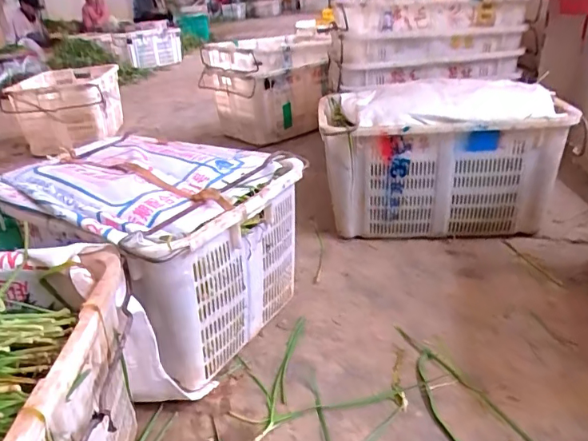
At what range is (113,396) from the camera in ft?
2.300

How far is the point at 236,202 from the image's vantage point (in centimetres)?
97.2

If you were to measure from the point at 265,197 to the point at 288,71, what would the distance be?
196.6 cm

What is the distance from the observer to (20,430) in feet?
1.457

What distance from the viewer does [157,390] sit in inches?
33.75

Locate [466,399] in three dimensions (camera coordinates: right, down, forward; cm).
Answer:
(31.7, 33.2, 91.0)

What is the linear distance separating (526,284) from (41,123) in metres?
2.085

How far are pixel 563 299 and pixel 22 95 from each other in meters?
2.157

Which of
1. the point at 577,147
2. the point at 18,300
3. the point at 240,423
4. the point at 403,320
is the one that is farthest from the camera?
the point at 577,147

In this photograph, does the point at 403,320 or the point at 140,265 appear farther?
the point at 403,320

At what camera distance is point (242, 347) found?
105.4 centimetres

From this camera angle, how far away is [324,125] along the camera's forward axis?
1393 mm

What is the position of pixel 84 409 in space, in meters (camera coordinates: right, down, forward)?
(-0.270, 0.244, 0.602)

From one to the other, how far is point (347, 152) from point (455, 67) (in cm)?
85.8

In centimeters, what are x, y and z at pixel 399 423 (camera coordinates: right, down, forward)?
(18.9, 36.5, 87.4)

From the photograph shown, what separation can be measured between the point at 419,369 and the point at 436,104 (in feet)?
2.891

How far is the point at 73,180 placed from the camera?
3.195 feet

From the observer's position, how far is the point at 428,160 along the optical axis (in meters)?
1.393

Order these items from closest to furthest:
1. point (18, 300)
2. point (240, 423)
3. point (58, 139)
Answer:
point (18, 300) → point (240, 423) → point (58, 139)

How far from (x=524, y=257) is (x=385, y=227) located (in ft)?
1.269

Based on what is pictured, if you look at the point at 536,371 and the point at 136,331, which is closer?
the point at 136,331

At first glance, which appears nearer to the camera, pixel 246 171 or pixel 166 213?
pixel 166 213

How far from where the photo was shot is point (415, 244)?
1461 millimetres
